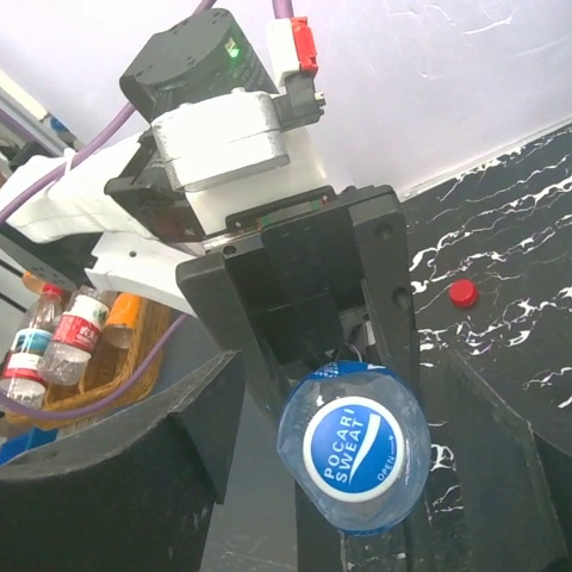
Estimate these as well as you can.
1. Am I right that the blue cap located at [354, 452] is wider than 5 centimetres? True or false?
false
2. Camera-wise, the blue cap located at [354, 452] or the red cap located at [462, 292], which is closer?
the blue cap
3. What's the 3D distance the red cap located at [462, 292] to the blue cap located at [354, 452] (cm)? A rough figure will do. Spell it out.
forty-seven centimetres
